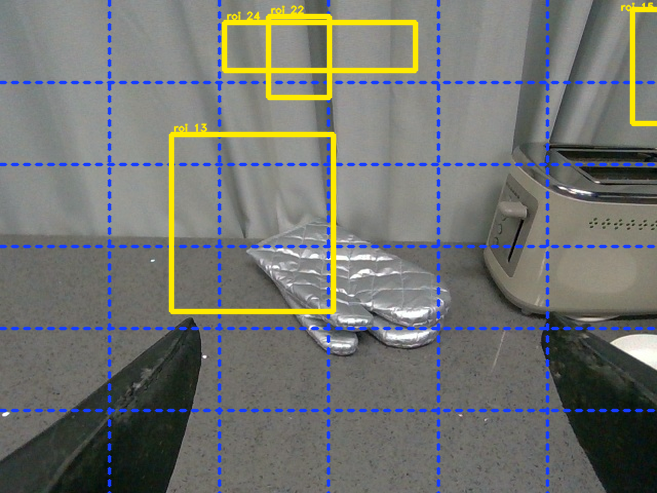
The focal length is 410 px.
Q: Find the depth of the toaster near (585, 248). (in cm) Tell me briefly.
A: Close to 46.4 cm.
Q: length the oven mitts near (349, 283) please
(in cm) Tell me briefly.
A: Roughly 28.2 cm at its longest.
